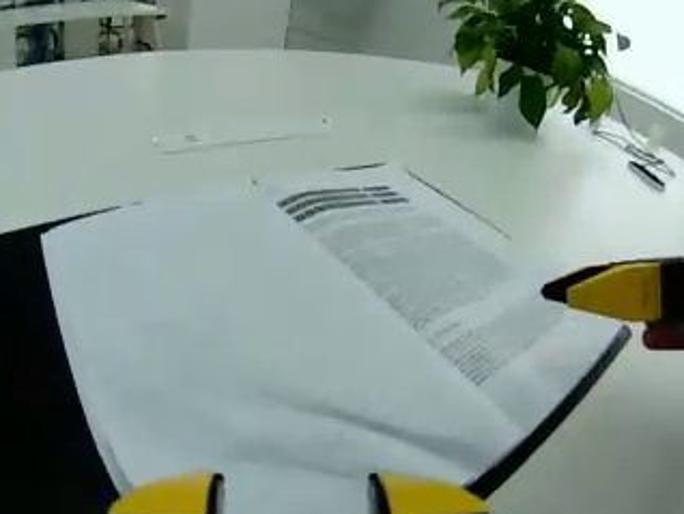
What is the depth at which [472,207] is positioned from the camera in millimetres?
467

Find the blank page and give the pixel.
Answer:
(248,355)

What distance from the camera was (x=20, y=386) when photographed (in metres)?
0.183

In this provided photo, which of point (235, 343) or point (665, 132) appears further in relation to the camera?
point (665, 132)

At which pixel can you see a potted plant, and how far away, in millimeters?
[536,33], 762 millimeters

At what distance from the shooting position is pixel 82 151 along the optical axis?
0.416m

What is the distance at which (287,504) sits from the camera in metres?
0.169

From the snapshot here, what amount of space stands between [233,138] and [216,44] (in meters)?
2.529

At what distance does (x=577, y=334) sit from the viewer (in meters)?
0.295

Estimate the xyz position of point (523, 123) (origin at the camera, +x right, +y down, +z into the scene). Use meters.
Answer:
(0.410, -0.295, 0.927)

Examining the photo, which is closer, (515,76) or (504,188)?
(504,188)

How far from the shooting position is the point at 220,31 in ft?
8.431

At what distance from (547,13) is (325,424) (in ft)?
2.980

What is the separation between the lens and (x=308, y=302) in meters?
0.277

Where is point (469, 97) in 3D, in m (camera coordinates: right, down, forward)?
(0.322, -0.391, 1.045)

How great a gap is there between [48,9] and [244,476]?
9.566 ft

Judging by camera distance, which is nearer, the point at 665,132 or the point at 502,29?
the point at 502,29

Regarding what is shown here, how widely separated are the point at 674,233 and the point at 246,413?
72.1 centimetres

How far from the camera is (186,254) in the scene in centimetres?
29.7
